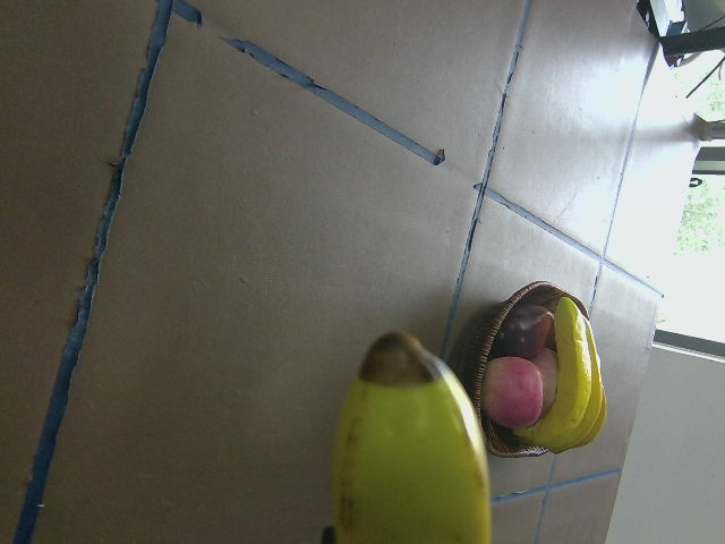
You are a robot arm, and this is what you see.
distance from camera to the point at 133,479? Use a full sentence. The camera sees the point at 133,479 at a depth of 367 mm.
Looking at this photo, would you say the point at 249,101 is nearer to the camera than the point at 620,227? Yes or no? Yes
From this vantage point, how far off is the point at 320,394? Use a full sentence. The camera sees the point at 320,394 at a depth of 482 mm.
